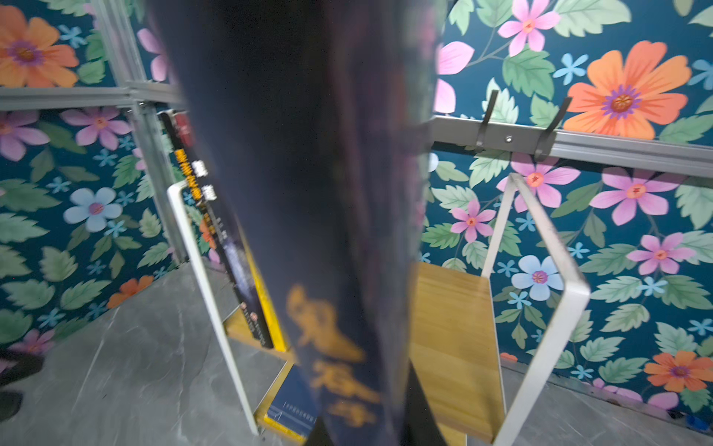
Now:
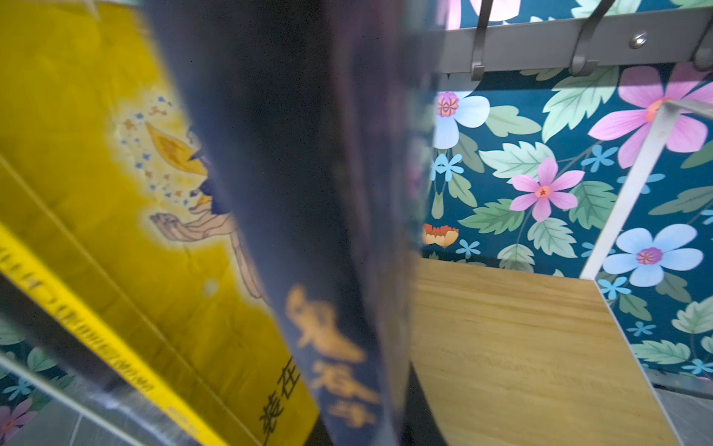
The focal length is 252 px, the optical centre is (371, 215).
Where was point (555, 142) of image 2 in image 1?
[477, 189]
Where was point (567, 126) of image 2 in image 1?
[484, 180]
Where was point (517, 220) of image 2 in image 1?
[455, 240]
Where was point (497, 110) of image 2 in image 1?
[442, 163]
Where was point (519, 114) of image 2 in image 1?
[456, 168]
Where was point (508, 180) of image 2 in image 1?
[449, 210]
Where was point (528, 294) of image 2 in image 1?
[444, 279]
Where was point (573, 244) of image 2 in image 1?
[491, 262]
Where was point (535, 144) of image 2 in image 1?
[465, 188]
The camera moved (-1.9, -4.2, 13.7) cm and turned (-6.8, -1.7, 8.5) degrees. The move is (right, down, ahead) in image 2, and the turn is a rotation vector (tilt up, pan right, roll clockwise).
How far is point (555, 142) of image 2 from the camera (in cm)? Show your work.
Match in image 1: (477, 189)
Lens distortion: small
With the camera's turn undone = (477, 189) rotated by (6.8, 1.7, -8.5) degrees = (481, 141)
Shift in x = 481 - 555 = -74 px
Pixels from centre = 481 - 371 = 110 px
Depth = (focal length × move right - pixels from centre × move ahead) / shift = (252 × (-1.9) - 110 × 13.7) / (-74) = (-478.8 - 1507) / (-74) = -1985.8 / (-74) = 26.8 cm
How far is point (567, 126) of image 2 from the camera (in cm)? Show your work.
Match in image 1: (484, 180)
Lens distortion: small
With the camera's turn undone = (484, 180) rotated by (6.8, 1.7, -8.5) degrees = (487, 130)
Shift in x = 487 - 567 = -80 px
Pixels from centre = 487 - 371 = 116 px
Depth = (focal length × move right - pixels from centre × move ahead) / shift = (252 × (-1.9) - 116 × 13.7) / (-80) = (-478.8 - 1589.2) / (-80) = -2068 / (-80) = 25.9 cm
